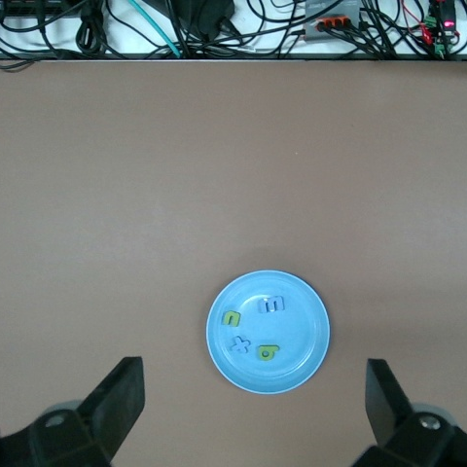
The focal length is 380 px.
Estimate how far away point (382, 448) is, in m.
0.088
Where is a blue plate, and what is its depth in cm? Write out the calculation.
Pixel: (304, 326)
Edge pixels: (206, 332), (330, 332)
Size in the image = 330 − 206 = 124 px
Real size ≈ 20.1 cm
Depth = focal length × real size / size in the image = 380 × 20.1 / 124 = 61.6 cm
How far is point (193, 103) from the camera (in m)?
0.658
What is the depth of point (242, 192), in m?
0.651
